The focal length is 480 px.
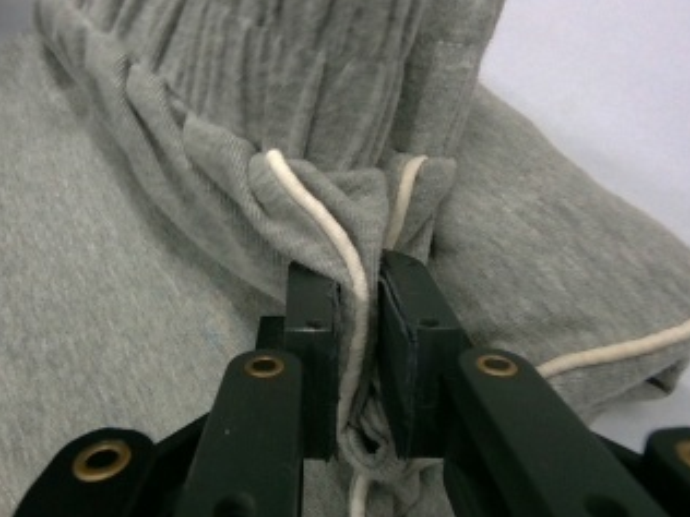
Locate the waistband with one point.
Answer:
(308,129)

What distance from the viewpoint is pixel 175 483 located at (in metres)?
0.06

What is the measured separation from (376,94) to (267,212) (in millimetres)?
33

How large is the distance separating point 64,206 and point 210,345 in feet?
0.28

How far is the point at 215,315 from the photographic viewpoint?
0.13 meters

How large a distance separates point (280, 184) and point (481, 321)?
0.05 metres

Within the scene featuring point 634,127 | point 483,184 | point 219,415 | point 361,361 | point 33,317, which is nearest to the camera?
point 219,415

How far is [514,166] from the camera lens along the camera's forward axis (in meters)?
0.12

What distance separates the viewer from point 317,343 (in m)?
0.07

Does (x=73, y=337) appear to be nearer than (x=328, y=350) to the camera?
No

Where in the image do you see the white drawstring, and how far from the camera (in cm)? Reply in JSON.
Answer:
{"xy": [330, 232], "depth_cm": 9.0}

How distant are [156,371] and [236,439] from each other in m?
0.07

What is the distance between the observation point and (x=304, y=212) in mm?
92

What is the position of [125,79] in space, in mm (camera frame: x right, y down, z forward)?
(-60, -49, 124)

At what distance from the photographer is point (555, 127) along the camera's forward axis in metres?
0.18

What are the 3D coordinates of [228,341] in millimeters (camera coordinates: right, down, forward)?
(-31, 22, 123)

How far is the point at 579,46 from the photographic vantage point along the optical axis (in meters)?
0.20

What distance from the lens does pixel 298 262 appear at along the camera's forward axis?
0.10 metres

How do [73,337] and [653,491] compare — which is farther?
[73,337]
